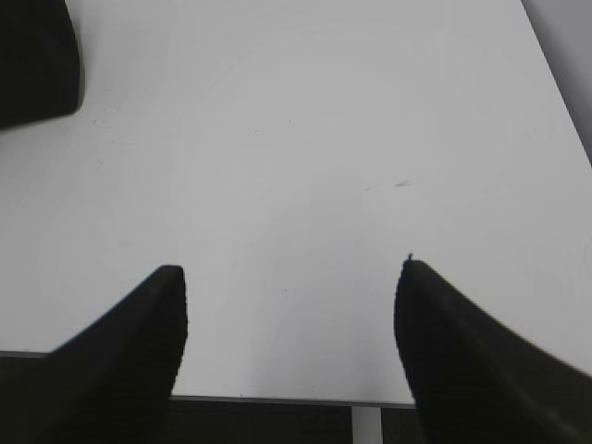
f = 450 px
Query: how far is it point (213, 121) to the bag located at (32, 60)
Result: 16.2cm.
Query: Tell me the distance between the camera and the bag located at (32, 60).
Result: 40.0cm.
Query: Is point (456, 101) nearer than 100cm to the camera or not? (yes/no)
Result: Yes.
